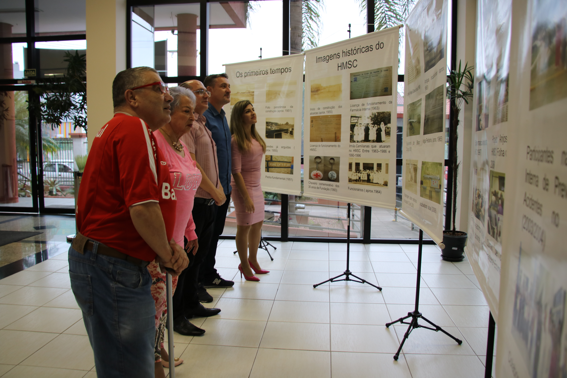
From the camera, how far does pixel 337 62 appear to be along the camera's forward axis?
3264 mm

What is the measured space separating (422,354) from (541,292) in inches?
79.3

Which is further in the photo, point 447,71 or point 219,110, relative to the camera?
point 219,110

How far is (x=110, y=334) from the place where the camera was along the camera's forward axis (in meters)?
1.19

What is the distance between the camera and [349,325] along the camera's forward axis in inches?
101

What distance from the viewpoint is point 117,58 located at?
493 centimetres

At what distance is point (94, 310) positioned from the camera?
1189mm

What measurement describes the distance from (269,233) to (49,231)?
3.45 metres

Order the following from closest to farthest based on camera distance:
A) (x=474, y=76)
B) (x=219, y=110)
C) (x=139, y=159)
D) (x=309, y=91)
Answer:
(x=139, y=159), (x=474, y=76), (x=219, y=110), (x=309, y=91)

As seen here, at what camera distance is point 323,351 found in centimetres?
222

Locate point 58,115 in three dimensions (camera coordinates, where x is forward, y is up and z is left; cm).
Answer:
(548, 115, 353)

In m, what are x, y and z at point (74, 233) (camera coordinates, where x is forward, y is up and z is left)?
(5.34, -0.68, 3.20)

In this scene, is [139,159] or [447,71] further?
[447,71]

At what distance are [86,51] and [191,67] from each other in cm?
144

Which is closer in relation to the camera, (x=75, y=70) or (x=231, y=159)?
(x=231, y=159)

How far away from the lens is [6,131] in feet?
22.1

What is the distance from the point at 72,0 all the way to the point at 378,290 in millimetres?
6880

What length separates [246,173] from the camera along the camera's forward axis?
3.30 m

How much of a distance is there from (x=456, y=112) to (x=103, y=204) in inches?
153

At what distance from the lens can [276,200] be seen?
5086 millimetres

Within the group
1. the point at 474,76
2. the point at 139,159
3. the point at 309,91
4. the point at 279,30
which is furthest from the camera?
the point at 279,30

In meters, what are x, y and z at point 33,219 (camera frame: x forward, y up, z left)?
(6.26, -0.56, 4.48)

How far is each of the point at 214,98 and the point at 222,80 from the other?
165 millimetres
